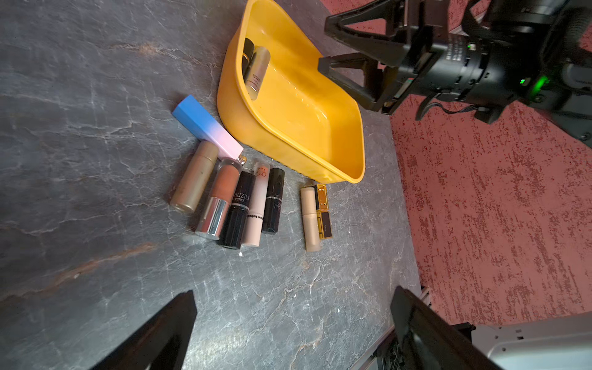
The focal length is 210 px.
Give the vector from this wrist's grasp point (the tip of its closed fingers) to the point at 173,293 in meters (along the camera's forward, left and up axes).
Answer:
(0.077, 0.100, -0.035)

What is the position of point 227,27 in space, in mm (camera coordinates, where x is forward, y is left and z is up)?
(275, 87, 193)

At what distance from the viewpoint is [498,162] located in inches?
23.42

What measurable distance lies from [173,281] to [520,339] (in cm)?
45.1

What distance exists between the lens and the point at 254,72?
0.257 meters

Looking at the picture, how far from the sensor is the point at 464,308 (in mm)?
614

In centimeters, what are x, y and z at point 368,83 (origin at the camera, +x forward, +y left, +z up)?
(24.9, -9.0, 11.2)

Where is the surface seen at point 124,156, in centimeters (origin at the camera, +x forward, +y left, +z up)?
(16.7, 13.6, 2.0)

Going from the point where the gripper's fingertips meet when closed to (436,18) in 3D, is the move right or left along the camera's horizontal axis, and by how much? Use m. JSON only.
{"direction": "right", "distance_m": 0.121}

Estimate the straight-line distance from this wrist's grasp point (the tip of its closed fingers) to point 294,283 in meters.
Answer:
0.188

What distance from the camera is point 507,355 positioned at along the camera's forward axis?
0.282m

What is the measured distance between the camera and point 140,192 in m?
0.169

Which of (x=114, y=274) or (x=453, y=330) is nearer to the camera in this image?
(x=453, y=330)

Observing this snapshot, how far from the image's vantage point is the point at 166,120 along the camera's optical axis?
195mm

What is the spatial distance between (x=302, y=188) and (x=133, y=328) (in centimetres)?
22.5

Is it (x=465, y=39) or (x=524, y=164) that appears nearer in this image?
(x=465, y=39)

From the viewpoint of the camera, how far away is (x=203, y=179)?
19.1 cm

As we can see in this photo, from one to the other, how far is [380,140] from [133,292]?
25.18 inches

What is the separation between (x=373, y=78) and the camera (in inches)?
9.88

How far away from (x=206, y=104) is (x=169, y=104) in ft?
0.126

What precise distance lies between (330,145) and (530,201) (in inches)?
23.09

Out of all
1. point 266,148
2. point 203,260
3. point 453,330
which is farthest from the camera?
point 266,148

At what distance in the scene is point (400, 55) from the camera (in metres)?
0.183

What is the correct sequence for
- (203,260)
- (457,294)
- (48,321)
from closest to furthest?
(48,321), (203,260), (457,294)

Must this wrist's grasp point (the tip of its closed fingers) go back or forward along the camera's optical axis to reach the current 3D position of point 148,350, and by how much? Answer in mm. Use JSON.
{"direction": "back", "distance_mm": 29}

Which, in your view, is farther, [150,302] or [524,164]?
[524,164]

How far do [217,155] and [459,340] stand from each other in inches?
8.13
